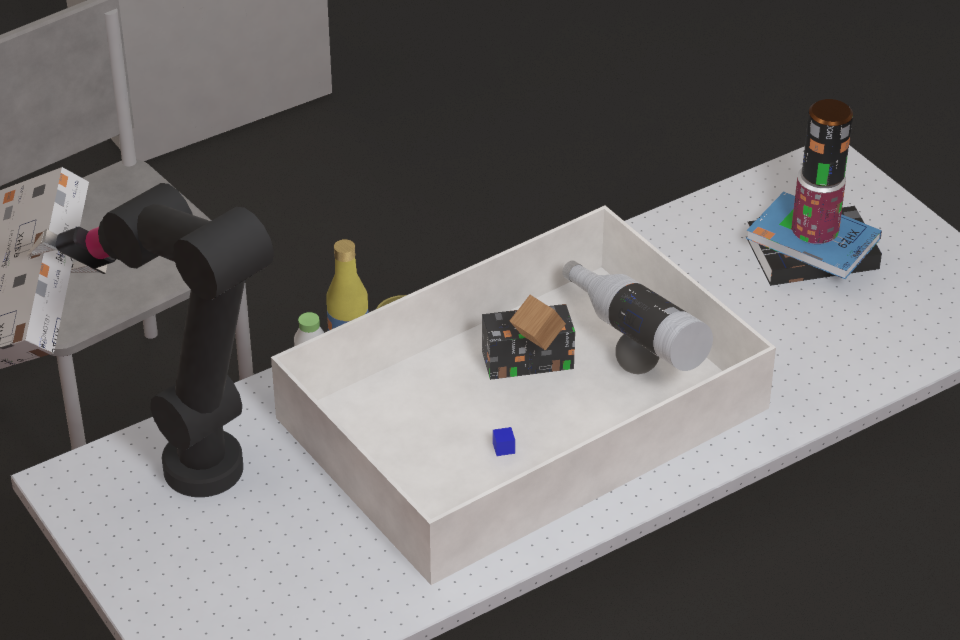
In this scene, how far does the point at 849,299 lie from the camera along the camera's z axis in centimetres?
354.6

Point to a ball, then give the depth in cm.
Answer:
[634, 356], 336.9 cm

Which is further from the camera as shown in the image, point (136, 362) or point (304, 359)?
point (136, 362)

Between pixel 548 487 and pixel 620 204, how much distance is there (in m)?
2.151

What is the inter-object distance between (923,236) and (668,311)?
0.594 meters

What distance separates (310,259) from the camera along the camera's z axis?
5074 millimetres

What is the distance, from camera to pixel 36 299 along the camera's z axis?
3.259 m

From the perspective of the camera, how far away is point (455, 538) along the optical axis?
3075 millimetres

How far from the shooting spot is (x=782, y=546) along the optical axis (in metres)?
4.425

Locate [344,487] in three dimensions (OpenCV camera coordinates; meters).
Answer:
(-0.190, 0.235, 3.227)

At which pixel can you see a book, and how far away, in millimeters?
[815,255], 3549 millimeters

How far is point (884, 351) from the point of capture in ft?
11.337

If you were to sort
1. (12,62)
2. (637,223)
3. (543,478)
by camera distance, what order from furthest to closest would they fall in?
1. (12,62)
2. (637,223)
3. (543,478)

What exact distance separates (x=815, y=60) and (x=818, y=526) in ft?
5.198

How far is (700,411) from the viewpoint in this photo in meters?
3.258

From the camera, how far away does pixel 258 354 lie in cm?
483.9

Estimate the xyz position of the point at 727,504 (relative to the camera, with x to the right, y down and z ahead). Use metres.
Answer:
(0.486, 0.362, 4.509)

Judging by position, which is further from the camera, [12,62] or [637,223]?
[12,62]

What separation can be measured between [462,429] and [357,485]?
21.4cm
